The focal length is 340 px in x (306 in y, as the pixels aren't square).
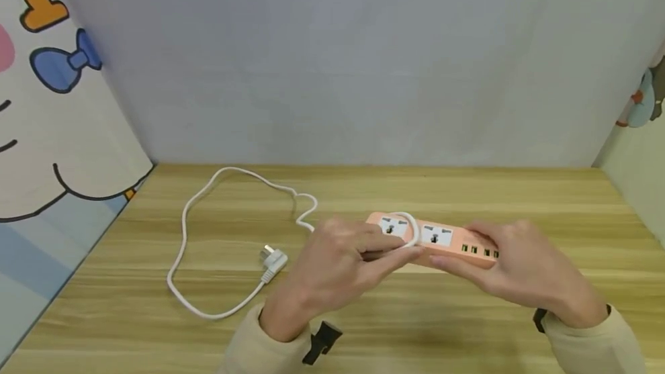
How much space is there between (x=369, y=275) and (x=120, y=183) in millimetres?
631

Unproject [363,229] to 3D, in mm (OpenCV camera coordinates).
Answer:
(30, 45, 324)

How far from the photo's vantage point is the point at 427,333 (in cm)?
49.0

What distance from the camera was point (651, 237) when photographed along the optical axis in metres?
0.577

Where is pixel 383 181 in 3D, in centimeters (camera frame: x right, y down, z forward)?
(11.0, -1.3, 72.2)

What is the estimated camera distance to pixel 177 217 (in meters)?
0.718

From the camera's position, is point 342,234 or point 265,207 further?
point 265,207

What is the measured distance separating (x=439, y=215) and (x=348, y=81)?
33.5cm

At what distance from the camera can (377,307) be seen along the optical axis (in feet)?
1.716

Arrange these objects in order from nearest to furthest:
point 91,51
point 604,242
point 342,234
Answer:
point 342,234
point 604,242
point 91,51

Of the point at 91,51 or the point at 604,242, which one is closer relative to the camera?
the point at 604,242

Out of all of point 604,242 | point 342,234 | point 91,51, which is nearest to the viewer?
point 342,234

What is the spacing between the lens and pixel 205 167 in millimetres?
822

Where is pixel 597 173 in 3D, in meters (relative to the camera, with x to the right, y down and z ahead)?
(0.588, -0.032, 0.712)

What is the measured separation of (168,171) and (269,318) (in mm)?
603

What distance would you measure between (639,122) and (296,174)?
2.266ft

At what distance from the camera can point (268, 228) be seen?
0.659 m

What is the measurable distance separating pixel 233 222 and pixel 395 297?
0.341m

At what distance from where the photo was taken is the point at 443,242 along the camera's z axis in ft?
1.171

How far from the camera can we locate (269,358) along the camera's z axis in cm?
30.3

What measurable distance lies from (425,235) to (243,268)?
349mm

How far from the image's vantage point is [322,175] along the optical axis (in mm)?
742
